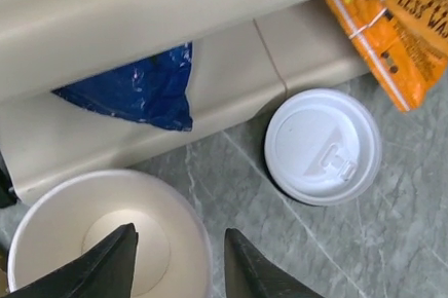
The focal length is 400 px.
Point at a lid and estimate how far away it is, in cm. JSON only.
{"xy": [323, 140], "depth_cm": 32.5}
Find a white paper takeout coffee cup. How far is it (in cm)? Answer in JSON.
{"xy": [76, 214], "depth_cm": 19.9}
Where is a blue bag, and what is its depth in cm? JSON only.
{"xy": [142, 90], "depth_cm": 27.6}
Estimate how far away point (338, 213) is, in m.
0.353
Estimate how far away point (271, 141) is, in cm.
31.7
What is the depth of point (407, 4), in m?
0.317
